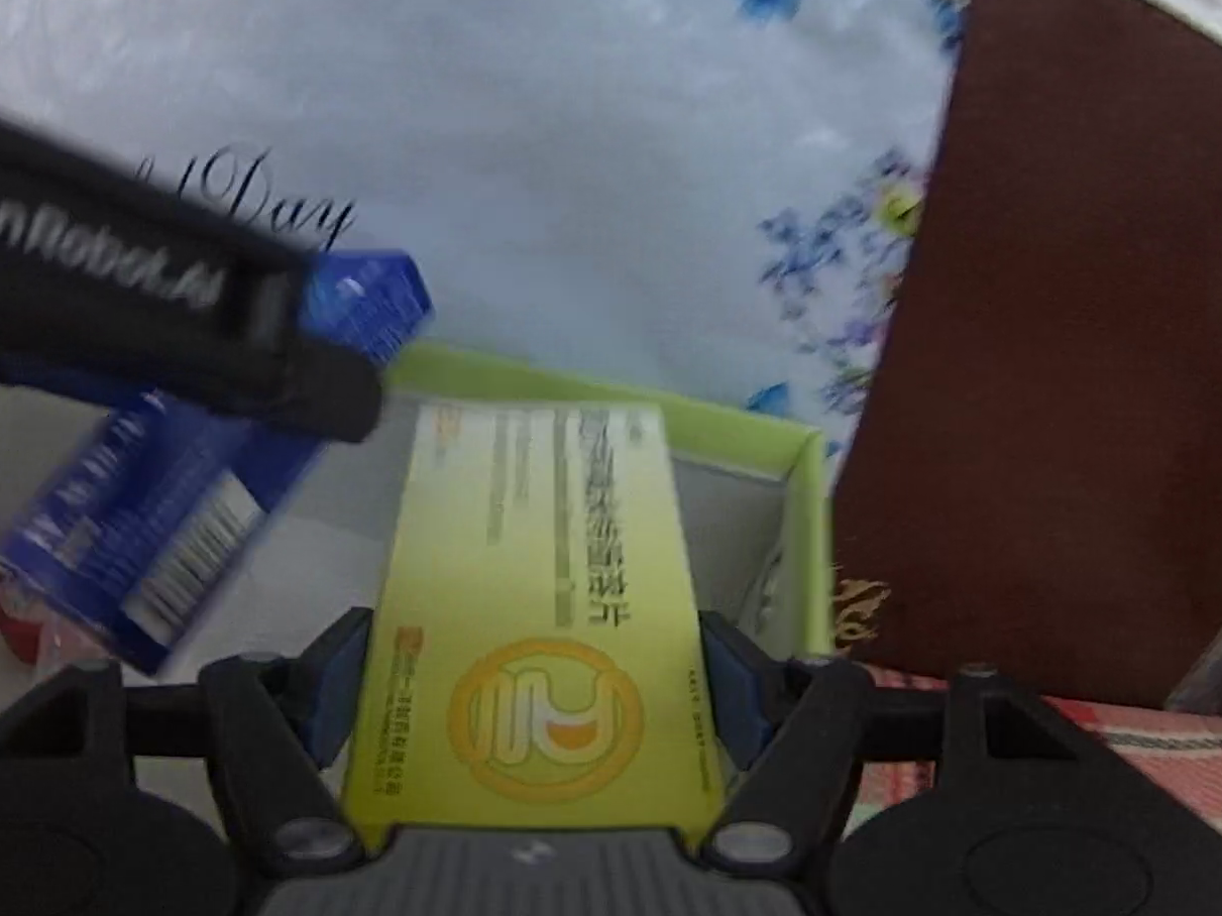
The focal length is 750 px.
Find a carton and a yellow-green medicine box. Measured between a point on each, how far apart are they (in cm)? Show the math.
Carton: at (812, 514), depth ≈ 18.2 cm
Yellow-green medicine box: at (540, 575), depth ≈ 13.7 cm
Offset in the image plane ≈ 7.0 cm
Depth offset = 18.2 - 13.7 = 4.5 cm
Total distance = √(offset in the image plane² + depth offset²) = √(7.0² + 4.5²) = 8.3 cm
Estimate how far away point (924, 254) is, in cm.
17.6
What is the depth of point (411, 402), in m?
0.230
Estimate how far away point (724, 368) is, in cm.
20.8
